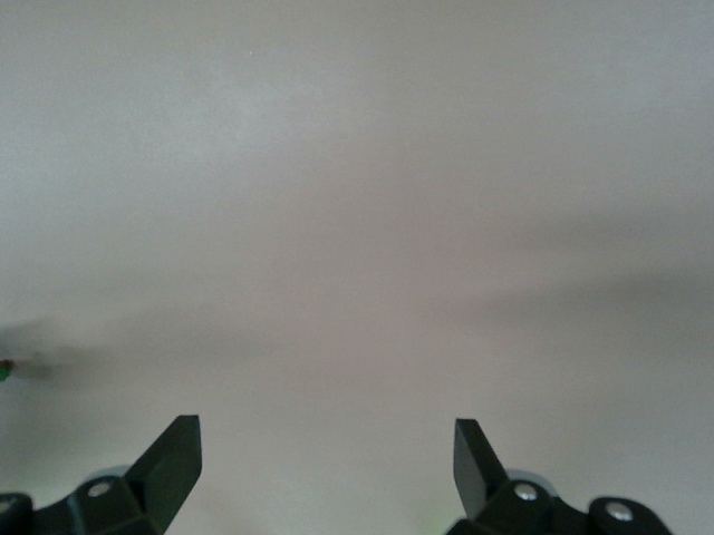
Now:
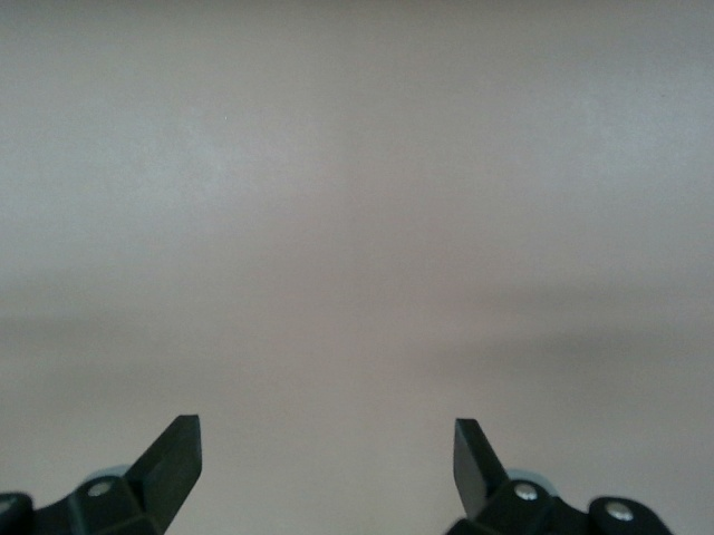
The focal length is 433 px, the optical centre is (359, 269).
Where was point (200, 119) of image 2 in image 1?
[222, 57]
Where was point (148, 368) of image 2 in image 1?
[197, 332]
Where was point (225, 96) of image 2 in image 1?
[248, 26]
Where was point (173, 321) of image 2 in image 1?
[217, 283]
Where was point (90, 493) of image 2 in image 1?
on the gripper
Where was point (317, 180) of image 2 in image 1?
[358, 116]
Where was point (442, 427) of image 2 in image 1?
[510, 383]
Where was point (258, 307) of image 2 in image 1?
[303, 263]
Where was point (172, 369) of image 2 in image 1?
[221, 332]
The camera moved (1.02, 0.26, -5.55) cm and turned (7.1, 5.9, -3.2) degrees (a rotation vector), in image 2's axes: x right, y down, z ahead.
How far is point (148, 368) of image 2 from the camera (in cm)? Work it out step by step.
Same point in image 1: (197, 332)
Lens distortion: small
Corrected for the turn = (197, 332) rotated by (-7.1, -5.9, 3.2) degrees = (134, 381)
Parallax in x = 134 - 148 = -14 px
Pixels from centre = 134 - 359 = -225 px
Depth = (focal length * move right - pixels from centre * move ahead) / parallax = (433 * 1.02 - (-225) * (-5.55)) / (-14) = (441.66 - 1248.75) / (-14) = -807.09 / (-14) = 57.6 cm
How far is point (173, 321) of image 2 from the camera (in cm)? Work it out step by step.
Same point in image 1: (217, 283)
Lens distortion: small
Corrected for the turn = (217, 283) rotated by (-7.1, -5.9, 3.2) degrees = (162, 329)
Parallax in x = 162 - 173 = -11 px
Pixels from centre = 162 - 359 = -197 px
Depth = (focal length * move right - pixels from centre * move ahead) / parallax = (433 * 1.02 - (-197) * (-5.55)) / (-11) = (441.66 - 1093.35) / (-11) = -651.69 / (-11) = 59.2 cm
